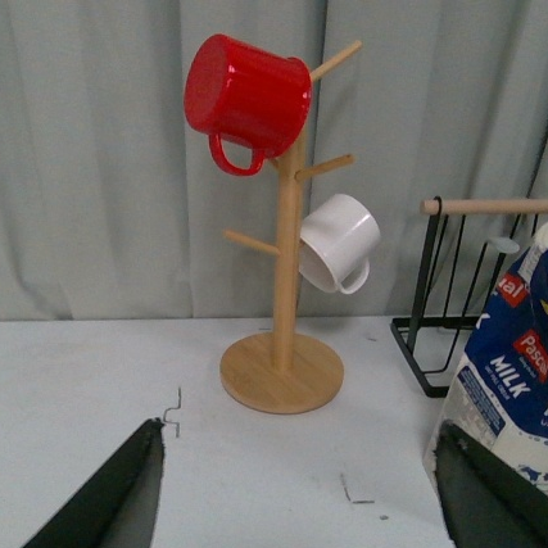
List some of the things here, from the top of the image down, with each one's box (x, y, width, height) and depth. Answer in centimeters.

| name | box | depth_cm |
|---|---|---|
| red mug | [184, 33, 128, 143] | 34.3 |
| wooden mug tree | [221, 41, 141, 374] | 51.2 |
| white mug | [299, 194, 81, 100] | 45.0 |

